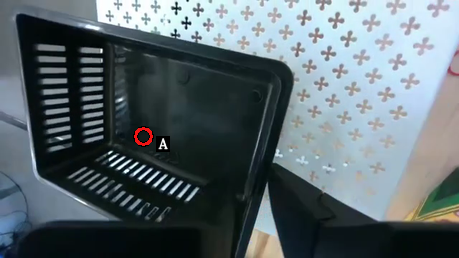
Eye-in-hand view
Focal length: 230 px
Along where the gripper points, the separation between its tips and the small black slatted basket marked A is 0.068 m.
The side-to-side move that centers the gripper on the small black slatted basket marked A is 0.077 m to the left.
